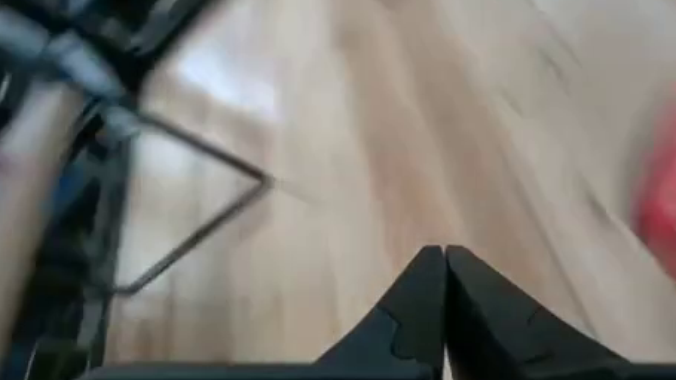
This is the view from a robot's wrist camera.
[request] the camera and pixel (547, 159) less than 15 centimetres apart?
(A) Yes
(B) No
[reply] B
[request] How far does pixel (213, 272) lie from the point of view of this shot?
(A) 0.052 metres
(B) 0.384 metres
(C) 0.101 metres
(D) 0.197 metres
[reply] B
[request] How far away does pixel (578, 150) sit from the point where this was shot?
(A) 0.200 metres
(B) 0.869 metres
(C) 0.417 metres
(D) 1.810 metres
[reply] A
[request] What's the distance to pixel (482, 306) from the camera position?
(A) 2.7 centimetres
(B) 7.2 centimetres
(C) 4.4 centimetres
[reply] B
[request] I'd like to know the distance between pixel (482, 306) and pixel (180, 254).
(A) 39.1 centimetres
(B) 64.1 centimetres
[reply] A
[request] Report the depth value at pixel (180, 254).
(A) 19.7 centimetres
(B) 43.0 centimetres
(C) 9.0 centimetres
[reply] B
